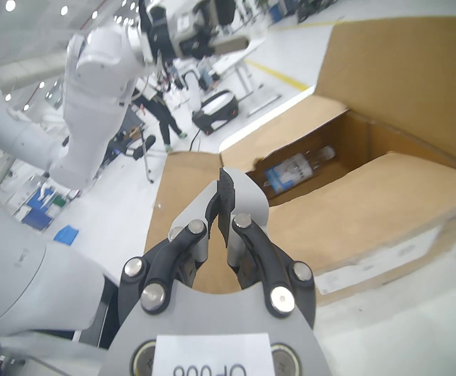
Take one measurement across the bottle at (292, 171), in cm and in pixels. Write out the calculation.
True span ~ 17.4 cm
Edge pixels: (264, 186), (333, 150)
Apparent span = sqrt((333 - 264)**2 + (186 - 150)**2) = 78 px
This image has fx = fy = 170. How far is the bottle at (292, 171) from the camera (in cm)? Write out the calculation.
Distance from the camera = focal length * true span / apparent span = 170 * 17.4 / 78 = 37.9 cm
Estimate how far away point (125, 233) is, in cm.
207.1
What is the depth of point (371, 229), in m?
0.151
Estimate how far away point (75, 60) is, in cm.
25.3
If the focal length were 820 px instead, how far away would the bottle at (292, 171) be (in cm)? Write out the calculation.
Distance from the camera = focal length * true span / apparent span = 820 * 17.4 / 78 = 182.9 cm
